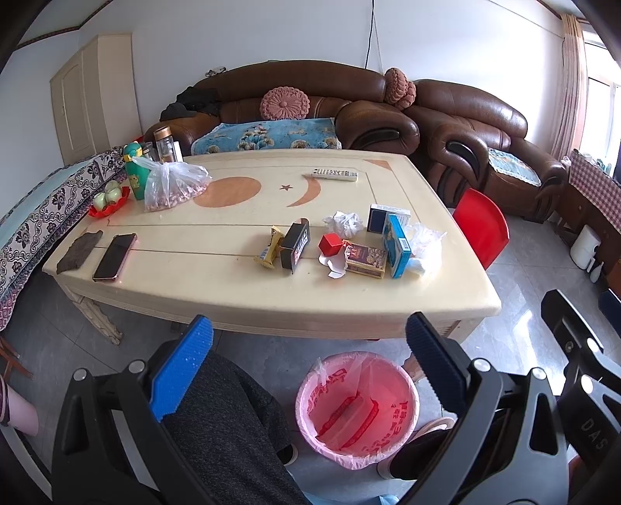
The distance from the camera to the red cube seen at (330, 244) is 0.429 m.
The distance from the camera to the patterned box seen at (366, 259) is 0.419 m.
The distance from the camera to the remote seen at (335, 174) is 0.710 m.
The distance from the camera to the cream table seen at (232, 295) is 0.387 m.
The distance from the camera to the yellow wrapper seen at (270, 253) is 0.430 m.
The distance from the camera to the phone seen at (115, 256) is 0.432 m.
